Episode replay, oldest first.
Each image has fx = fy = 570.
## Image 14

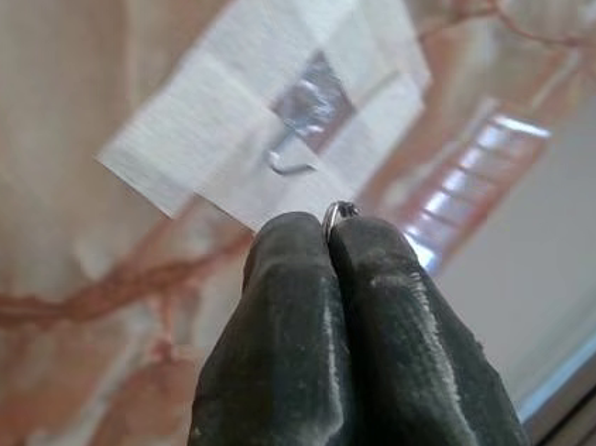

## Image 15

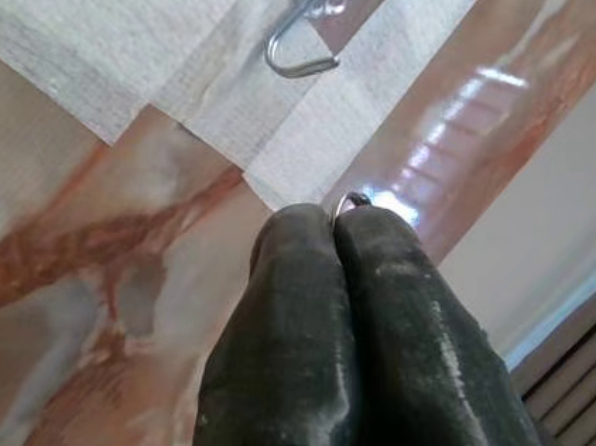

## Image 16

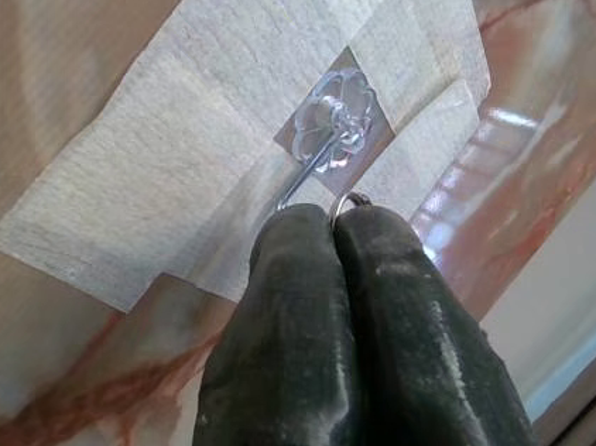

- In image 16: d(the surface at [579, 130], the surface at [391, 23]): 147mm.
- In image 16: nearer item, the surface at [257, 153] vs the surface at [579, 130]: The surface at [257, 153].
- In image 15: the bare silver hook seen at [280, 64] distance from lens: 121mm.
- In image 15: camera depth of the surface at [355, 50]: 135mm.
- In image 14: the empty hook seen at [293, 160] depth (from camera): 188mm.
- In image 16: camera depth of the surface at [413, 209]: 162mm.
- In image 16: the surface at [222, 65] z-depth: 93mm.
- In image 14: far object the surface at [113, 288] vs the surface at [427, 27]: The surface at [427, 27].
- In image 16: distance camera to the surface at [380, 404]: 61mm.
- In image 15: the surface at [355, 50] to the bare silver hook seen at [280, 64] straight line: 24mm.
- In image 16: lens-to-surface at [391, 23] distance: 117mm.
